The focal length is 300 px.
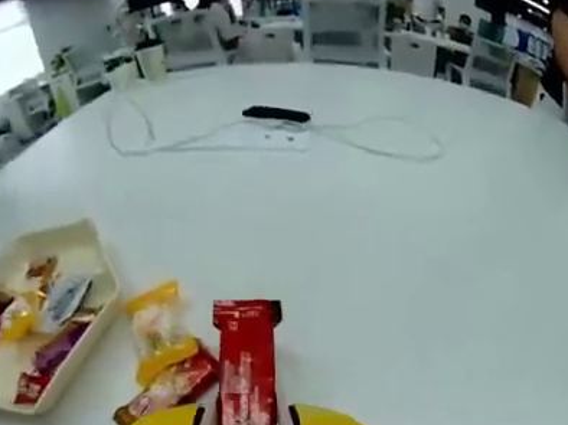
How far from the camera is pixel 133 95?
76.5cm

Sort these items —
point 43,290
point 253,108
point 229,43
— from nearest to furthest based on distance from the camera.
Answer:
point 43,290
point 253,108
point 229,43

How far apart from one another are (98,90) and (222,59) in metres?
2.369

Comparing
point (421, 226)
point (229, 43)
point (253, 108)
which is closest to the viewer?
point (421, 226)

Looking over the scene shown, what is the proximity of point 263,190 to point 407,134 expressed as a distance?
0.266 m

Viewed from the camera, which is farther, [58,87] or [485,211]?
[58,87]

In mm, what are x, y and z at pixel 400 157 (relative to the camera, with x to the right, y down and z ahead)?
(155, -77, 386)

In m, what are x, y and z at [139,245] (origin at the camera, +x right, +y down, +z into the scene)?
(-0.140, 0.029, 0.273)

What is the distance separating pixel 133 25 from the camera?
3248 millimetres

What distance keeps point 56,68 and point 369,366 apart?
4419 mm

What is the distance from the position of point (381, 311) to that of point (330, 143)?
0.264 metres

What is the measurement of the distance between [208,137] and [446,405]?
44.2 cm

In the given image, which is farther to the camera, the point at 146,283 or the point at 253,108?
the point at 253,108

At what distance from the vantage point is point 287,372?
0.176 m

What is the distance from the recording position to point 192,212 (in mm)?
308

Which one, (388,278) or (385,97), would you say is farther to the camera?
(385,97)

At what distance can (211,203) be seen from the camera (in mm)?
317

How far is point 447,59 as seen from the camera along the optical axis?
7.317 feet

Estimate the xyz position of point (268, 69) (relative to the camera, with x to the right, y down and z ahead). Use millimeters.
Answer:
(-32, -415, 817)

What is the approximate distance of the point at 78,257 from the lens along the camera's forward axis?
0.253 metres

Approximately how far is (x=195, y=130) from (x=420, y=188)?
1.153ft

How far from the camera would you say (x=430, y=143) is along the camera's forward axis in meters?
0.425

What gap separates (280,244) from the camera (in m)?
0.266
